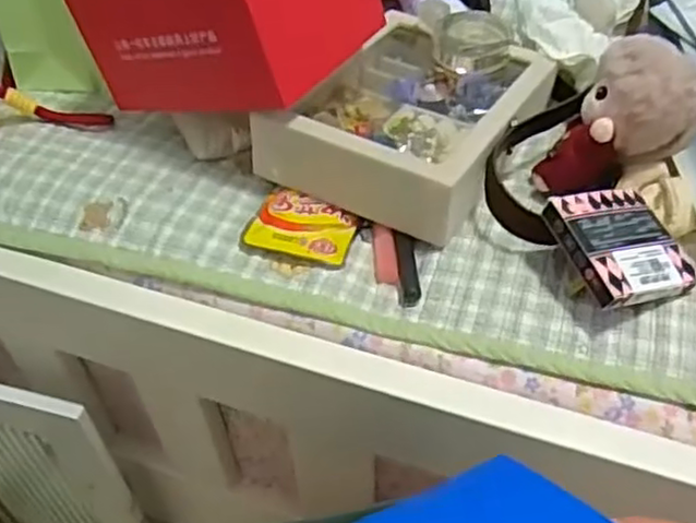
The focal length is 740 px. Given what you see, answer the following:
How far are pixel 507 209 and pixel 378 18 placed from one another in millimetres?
176

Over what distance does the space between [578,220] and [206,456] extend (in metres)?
0.351

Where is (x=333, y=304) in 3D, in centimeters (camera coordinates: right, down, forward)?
(-0.9, 2.6, 45.7)

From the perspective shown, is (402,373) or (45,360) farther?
(45,360)

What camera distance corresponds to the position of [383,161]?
0.462 meters

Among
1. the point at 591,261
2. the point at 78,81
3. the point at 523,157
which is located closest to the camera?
the point at 591,261

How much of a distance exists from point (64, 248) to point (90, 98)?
16.7cm

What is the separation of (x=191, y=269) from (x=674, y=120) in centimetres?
32.1

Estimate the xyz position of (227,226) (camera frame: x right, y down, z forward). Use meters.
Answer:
(-0.081, -0.023, 0.499)

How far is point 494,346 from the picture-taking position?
0.428 m

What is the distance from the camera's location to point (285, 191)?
516 millimetres

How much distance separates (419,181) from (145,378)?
0.255 m

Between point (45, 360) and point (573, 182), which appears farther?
point (45, 360)

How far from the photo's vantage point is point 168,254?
0.487 meters

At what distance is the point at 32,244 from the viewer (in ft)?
1.668

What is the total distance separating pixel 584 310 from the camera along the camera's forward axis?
1.440 ft

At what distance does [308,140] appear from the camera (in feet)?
1.605

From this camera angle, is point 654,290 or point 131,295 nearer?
point 654,290

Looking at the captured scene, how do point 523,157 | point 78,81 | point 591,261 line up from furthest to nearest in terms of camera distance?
1. point 78,81
2. point 523,157
3. point 591,261

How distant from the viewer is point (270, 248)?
0.486m

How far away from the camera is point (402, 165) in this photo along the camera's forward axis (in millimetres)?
459

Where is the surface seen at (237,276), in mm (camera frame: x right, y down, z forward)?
(-71, 10, 472)

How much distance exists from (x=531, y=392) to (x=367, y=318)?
10.6 centimetres
